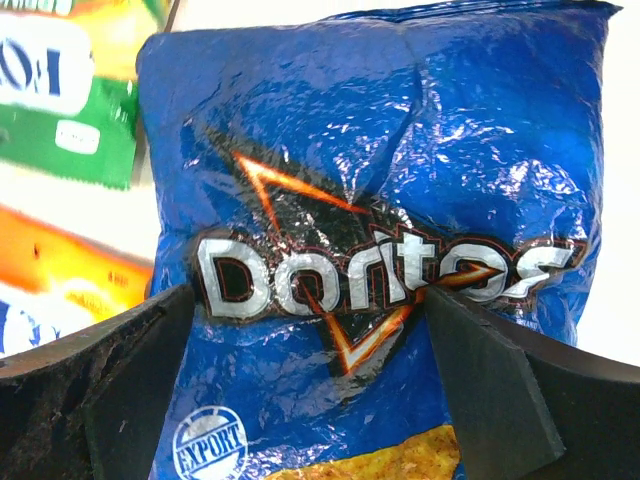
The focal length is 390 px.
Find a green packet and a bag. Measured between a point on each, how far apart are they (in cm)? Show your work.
Green packet: pixel (67, 50), depth ≈ 15.7 cm
Bag: pixel (350, 162), depth ≈ 12.9 cm
Offset across the image ≈ 12.3 cm
Depth offset = 15.7 - 12.9 = 2.8 cm
Distance = √(offset across the image² + depth offset²) = √(12.3² + 2.8²) = 12.6 cm
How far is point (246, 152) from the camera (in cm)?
13.4
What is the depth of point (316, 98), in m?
0.134
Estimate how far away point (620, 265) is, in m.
0.141
